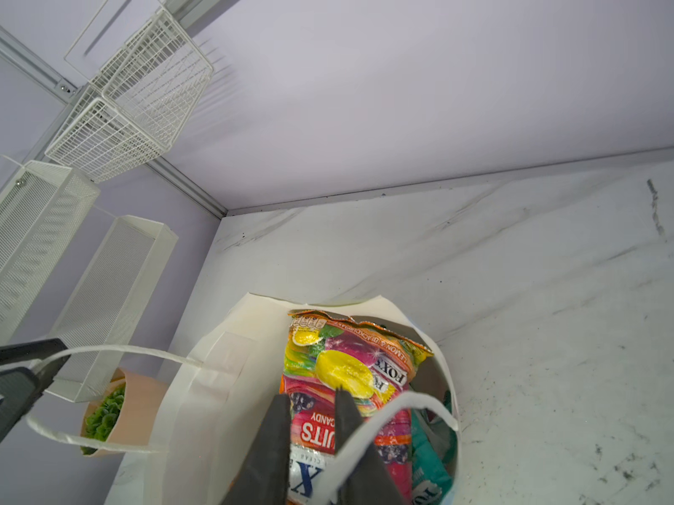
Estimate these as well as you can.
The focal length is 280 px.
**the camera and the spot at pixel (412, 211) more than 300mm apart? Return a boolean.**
true

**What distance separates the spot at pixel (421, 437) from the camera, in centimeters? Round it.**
approximately 22cm

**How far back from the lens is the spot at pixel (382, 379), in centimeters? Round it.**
approximately 22cm

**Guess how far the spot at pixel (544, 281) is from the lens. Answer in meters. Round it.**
approximately 0.38m

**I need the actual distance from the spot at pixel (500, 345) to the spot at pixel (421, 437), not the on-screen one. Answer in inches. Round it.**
approximately 8in

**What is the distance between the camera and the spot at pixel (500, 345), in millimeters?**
approximately 365mm

